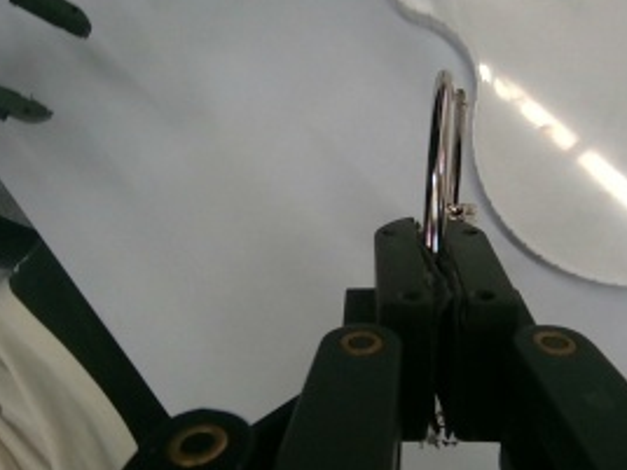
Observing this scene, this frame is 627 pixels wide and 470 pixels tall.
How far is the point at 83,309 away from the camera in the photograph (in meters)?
0.469

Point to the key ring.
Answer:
(443, 150)

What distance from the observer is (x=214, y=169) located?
1.156 feet

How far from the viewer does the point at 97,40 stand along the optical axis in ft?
1.299

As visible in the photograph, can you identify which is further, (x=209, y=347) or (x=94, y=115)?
(x=94, y=115)

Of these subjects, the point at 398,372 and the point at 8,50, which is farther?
the point at 8,50

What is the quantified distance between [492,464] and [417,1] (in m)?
0.272

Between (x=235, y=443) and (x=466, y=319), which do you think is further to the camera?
(x=466, y=319)

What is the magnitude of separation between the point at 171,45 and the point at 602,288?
0.323 metres

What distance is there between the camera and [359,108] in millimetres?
317

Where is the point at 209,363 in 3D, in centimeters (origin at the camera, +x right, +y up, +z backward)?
(-6.6, -8.4, -34.3)

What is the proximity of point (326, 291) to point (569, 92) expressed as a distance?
18.1cm

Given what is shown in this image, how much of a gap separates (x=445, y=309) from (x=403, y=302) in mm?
12

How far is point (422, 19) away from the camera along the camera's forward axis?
0.301 metres

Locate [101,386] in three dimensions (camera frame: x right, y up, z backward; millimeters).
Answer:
(-178, -130, -461)

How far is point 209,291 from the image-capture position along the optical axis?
1.139ft

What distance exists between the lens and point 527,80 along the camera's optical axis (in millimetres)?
268

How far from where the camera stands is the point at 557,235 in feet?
0.842
